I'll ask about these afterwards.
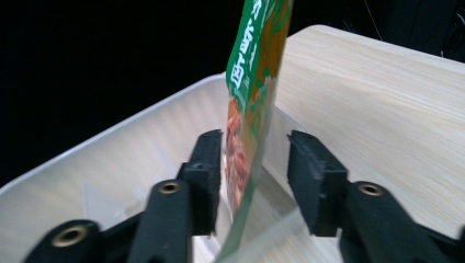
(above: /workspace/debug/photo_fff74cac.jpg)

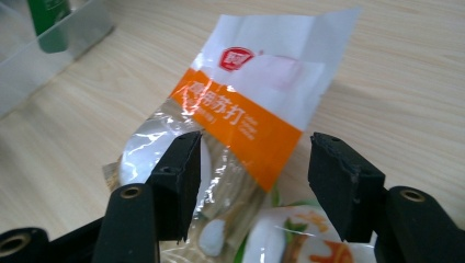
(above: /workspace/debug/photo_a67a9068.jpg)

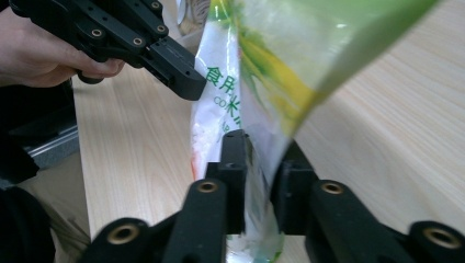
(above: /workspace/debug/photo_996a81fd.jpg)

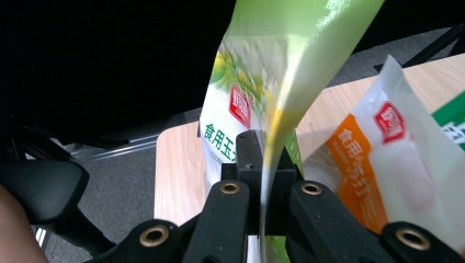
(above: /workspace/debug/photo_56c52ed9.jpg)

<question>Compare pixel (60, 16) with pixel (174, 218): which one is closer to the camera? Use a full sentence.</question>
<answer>Comparing pixel (60, 16) with pixel (174, 218), the nearer to the camera is pixel (174, 218).</answer>
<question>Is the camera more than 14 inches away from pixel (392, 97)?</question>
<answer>no</answer>
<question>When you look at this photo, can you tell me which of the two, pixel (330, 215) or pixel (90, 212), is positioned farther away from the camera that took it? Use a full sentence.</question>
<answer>Depth comparison of pixel (330, 215) and pixel (90, 212): the farther is pixel (90, 212).</answer>
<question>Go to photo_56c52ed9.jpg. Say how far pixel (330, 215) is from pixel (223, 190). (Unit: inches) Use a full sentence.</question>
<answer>The actual distance between pixel (330, 215) and pixel (223, 190) is close to 1.2 inches.</answer>
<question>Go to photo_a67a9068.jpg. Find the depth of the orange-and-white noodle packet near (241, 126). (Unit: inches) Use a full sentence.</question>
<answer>The camera is separated from the orange-and-white noodle packet near (241, 126) by 6.4 inches.</answer>
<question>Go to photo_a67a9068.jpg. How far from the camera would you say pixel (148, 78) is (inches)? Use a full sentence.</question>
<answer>Looking through the camera, pixel (148, 78) is about 11.3 inches away.</answer>
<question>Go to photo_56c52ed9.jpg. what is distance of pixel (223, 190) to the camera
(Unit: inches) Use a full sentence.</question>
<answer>Pixel (223, 190) is at a depth of 2.8 inches.</answer>
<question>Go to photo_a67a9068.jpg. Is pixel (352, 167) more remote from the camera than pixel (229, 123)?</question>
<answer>no</answer>
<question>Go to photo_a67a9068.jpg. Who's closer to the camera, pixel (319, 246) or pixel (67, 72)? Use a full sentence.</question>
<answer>Between pixel (319, 246) and pixel (67, 72), the one closer to the camera is pixel (319, 246).</answer>
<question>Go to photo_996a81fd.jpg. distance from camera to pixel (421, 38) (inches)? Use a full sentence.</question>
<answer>Pixel (421, 38) appears at a camera distance of 11.2 inches.</answer>
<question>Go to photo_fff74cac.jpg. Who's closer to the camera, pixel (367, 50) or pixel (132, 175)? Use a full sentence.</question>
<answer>Weighing pixel (367, 50) against pixel (132, 175) for camera distance, the nearer is pixel (132, 175).</answer>
